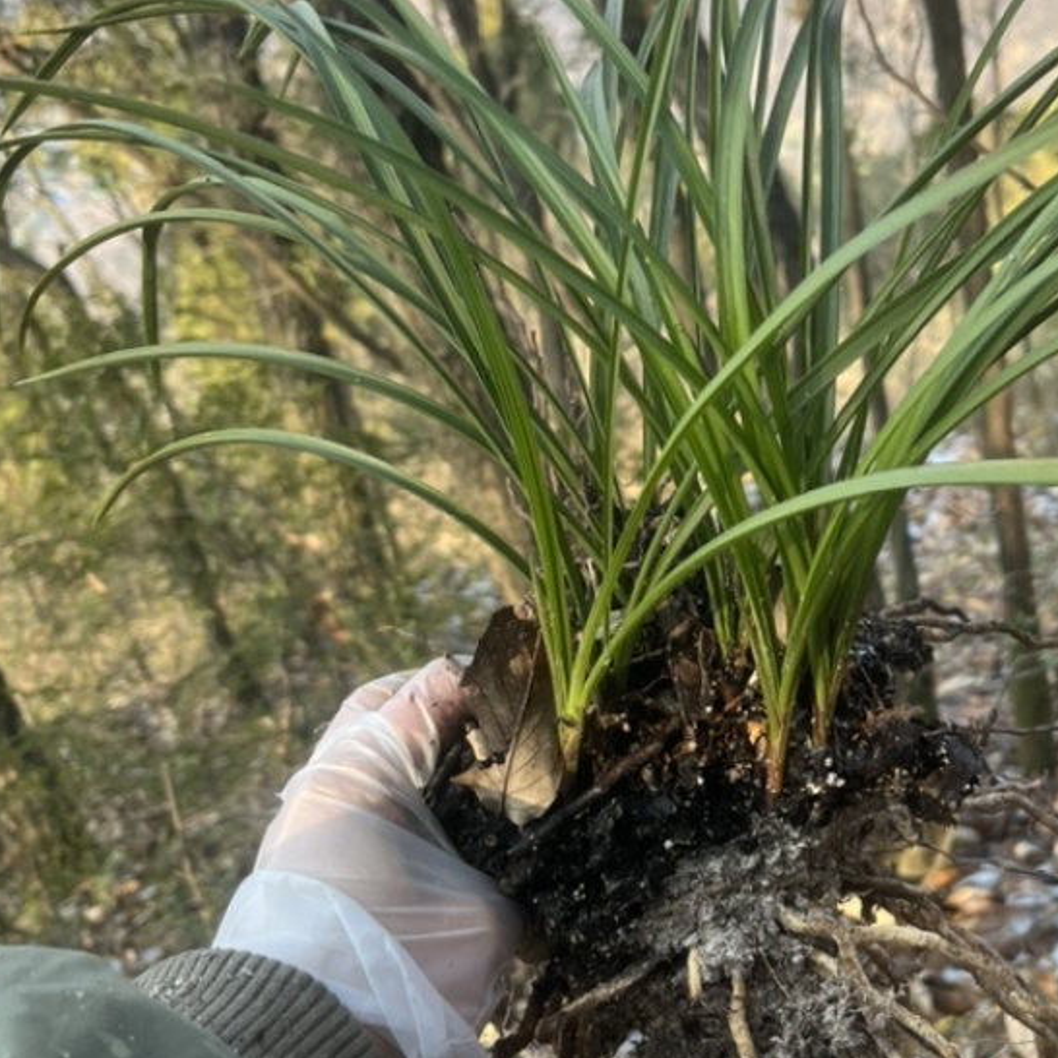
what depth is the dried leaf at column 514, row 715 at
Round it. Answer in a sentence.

From where the picture was taken, the dried leaf at column 514, row 715 is about 17 inches away.

